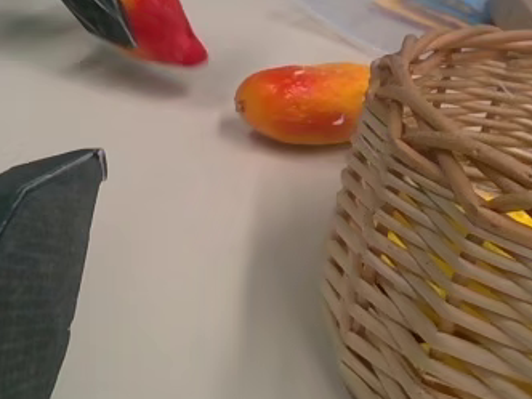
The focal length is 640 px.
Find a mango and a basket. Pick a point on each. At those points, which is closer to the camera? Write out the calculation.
Mango: at (294, 104), depth ~ 36.0 cm
Basket: at (468, 366), depth ~ 17.9 cm
Compare the depths: 17.9 < 36.0
Answer: basket
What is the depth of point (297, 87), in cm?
36.2
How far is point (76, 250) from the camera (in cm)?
8.7
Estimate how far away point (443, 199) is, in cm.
16.7
